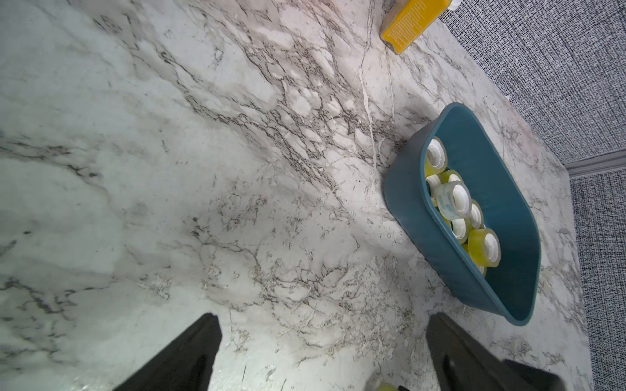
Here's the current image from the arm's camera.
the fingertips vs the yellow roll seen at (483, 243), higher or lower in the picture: lower
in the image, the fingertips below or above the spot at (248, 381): above
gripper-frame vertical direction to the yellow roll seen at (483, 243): down
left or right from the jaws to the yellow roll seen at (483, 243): right
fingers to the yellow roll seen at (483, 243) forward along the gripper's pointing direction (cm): 16.7
